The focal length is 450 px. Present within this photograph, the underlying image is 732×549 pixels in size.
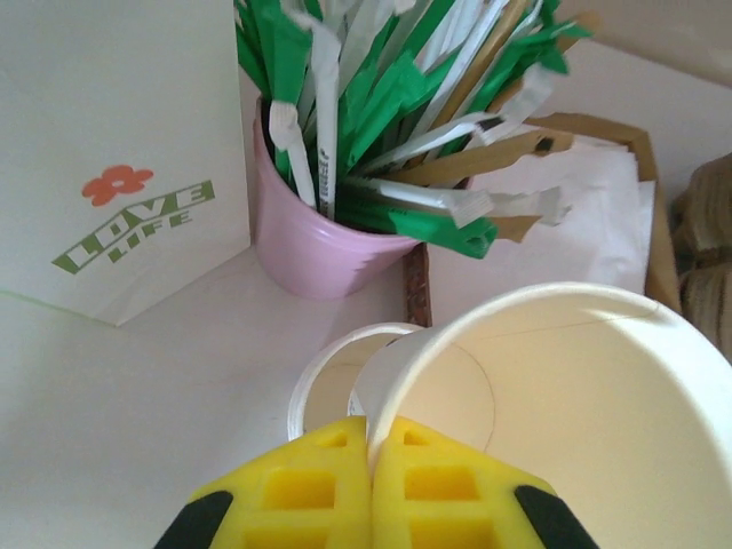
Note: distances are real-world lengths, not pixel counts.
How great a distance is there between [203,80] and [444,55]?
11.3 centimetres

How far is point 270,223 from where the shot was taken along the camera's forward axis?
0.25m

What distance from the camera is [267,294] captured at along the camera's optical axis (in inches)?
13.20

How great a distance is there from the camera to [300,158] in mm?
158

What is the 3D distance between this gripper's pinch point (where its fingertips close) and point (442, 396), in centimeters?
7.3

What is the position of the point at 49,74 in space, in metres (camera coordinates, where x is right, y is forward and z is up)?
(-0.072, 0.101, 0.045)

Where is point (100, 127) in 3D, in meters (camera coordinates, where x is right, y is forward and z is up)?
(-0.078, 0.131, 0.043)

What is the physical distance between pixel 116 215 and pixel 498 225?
153 millimetres

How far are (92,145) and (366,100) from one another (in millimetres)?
91

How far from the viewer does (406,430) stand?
84 millimetres

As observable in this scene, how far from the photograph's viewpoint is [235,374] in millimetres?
318

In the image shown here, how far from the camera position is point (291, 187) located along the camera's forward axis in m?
0.20

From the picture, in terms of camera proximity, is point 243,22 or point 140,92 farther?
point 243,22

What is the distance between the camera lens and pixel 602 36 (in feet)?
1.57

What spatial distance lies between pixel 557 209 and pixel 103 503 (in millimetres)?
313

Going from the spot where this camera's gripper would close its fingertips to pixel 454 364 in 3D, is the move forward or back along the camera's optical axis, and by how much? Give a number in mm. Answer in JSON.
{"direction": "forward", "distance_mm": 68}

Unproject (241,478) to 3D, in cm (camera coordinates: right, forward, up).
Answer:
(-1.9, 6.7, -3.1)

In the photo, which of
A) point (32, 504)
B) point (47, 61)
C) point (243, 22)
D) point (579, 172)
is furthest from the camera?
point (579, 172)

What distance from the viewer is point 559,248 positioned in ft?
1.23

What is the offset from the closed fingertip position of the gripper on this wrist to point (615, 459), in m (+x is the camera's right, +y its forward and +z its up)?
(0.069, 0.032, -0.017)

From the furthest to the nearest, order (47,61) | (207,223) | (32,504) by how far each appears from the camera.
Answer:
(32,504) → (207,223) → (47,61)

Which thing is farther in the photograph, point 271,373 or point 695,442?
point 271,373

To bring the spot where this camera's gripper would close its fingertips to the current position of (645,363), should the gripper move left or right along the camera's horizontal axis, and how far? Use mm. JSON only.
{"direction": "right", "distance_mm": 68}

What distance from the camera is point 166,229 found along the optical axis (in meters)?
0.23

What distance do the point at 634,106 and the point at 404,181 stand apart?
387 millimetres

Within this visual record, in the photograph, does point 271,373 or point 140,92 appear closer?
point 140,92

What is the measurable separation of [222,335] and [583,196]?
1.040 ft
